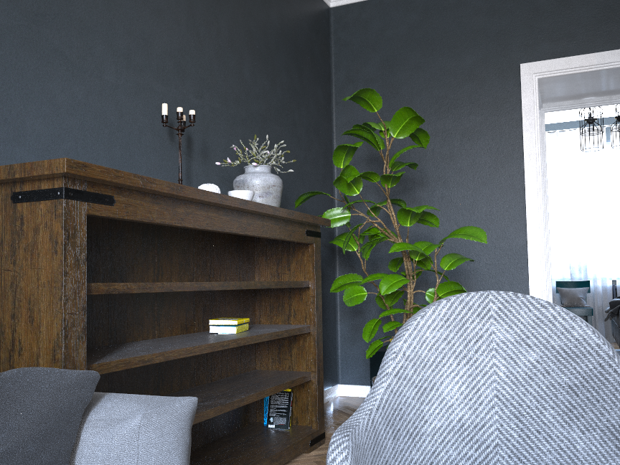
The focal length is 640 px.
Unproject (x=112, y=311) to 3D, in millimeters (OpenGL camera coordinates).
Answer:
(-750, -298, -2392)

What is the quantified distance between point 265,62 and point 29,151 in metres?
1.99

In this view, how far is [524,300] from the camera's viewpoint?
4.42 feet

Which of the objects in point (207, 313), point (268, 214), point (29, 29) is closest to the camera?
point (29, 29)

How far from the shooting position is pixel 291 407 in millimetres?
3342

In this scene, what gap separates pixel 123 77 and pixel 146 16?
0.35 meters

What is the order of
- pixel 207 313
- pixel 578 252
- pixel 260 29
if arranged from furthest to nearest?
pixel 578 252 > pixel 260 29 > pixel 207 313

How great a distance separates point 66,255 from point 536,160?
134 inches

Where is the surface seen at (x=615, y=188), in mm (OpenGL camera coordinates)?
(3897, 562, -8232)

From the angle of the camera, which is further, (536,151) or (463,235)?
(536,151)

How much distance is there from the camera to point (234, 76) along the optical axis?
3.47 metres

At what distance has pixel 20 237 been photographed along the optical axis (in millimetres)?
1733

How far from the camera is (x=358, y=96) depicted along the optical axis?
3565mm

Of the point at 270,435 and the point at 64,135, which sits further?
the point at 270,435

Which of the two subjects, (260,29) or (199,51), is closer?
(199,51)

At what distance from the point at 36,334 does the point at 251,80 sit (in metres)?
2.31

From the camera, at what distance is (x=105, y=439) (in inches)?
48.0

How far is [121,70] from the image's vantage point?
102 inches

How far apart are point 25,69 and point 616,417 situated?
2.00 meters

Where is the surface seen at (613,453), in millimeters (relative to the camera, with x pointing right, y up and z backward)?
(567, -413, -1194)

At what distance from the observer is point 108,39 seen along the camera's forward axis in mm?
2525

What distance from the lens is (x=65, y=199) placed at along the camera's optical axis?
1686 millimetres

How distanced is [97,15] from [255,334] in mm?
1444
